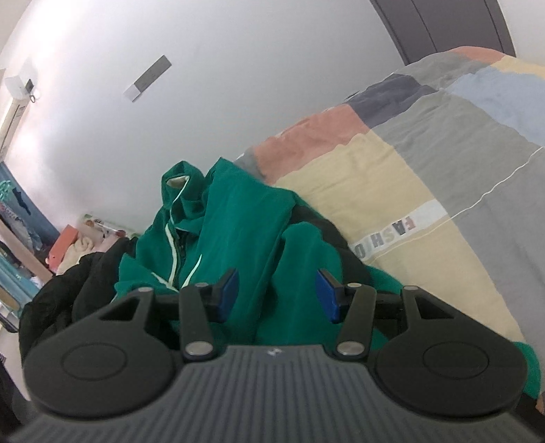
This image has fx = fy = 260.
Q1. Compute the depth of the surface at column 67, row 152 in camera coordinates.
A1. 146.5 cm

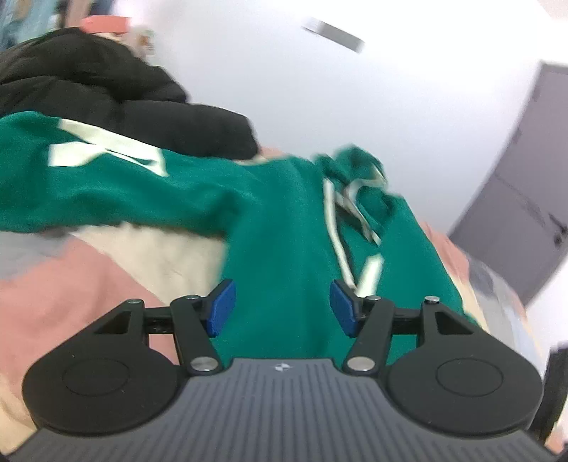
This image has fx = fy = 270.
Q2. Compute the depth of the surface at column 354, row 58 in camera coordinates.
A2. 134.6 cm

